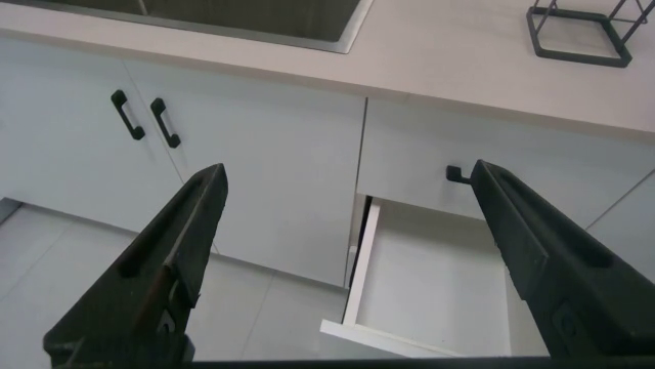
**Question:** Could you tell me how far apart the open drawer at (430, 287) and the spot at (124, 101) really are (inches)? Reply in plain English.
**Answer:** I'd say 27.0 inches.

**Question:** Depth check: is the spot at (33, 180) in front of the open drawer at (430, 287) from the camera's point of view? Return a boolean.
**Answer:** False

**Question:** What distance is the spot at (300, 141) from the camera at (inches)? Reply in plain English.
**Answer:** I'd say 22.0 inches.

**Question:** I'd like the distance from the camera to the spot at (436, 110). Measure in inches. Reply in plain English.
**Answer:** 17.4 inches from the camera.

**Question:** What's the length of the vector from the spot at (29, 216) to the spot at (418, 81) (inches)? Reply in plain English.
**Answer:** Approximately 55.6 inches.

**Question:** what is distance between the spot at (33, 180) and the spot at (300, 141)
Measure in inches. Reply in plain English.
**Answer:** Around 35.0 inches.

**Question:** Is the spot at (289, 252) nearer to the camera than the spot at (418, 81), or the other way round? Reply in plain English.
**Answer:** The spot at (418, 81).

